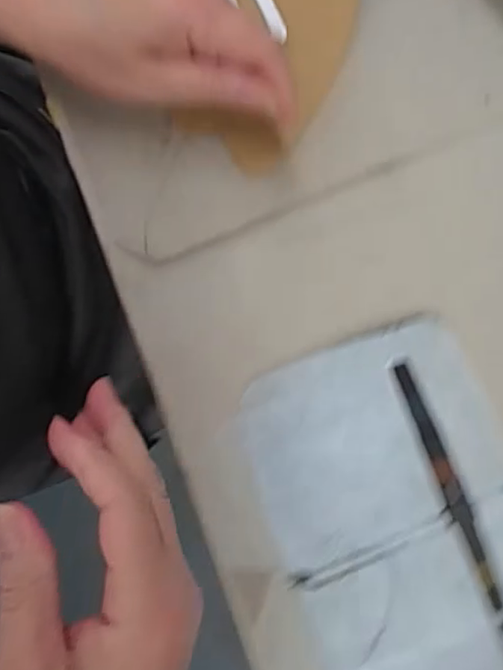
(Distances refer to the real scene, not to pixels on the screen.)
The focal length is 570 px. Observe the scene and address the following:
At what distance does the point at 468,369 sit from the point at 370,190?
114mm

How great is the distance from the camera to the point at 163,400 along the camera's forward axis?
1.069ft

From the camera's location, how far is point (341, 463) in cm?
33.8

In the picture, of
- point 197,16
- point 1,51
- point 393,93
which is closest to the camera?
point 197,16

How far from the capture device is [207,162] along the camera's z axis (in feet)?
1.04

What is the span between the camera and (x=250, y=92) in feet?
0.82

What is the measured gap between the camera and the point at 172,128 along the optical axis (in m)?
0.32

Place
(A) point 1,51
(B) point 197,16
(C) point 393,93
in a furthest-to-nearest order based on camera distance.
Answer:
(A) point 1,51 → (C) point 393,93 → (B) point 197,16

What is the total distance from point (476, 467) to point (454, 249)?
0.387 ft

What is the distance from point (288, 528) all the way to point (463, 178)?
216mm

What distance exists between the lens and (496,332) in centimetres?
33.2

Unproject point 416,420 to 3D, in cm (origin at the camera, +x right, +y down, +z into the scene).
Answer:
(9.2, 4.2, 33.7)

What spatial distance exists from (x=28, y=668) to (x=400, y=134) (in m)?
0.29

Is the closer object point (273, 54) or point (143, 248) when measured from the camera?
point (273, 54)

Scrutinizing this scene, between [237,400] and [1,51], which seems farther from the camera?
[1,51]

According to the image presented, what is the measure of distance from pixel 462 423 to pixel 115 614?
19.5cm

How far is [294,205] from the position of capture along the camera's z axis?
0.33m

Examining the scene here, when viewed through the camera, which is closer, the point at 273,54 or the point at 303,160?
the point at 273,54

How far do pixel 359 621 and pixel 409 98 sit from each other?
0.28 metres

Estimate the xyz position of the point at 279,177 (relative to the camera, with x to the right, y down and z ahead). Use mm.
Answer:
(17, -93, 322)

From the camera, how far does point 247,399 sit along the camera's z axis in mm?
331

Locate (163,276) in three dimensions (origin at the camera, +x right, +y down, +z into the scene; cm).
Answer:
(-4.9, -3.6, 32.5)

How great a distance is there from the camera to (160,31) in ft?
0.76
